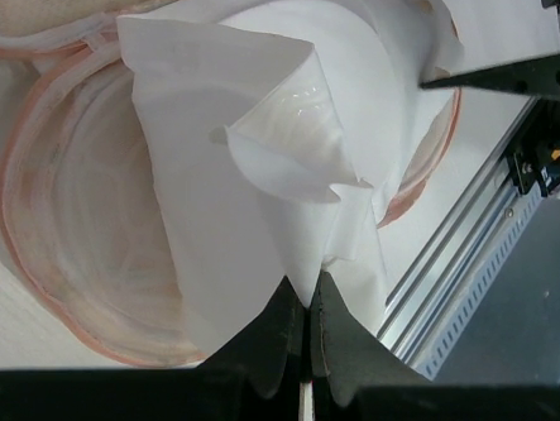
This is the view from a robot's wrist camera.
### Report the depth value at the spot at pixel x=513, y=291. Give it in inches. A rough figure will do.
Around 23 in

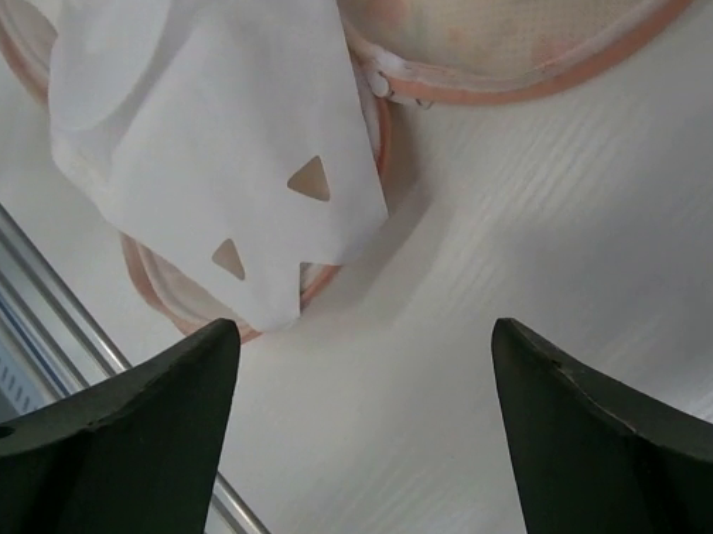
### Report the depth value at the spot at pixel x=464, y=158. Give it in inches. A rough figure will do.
Around 9 in

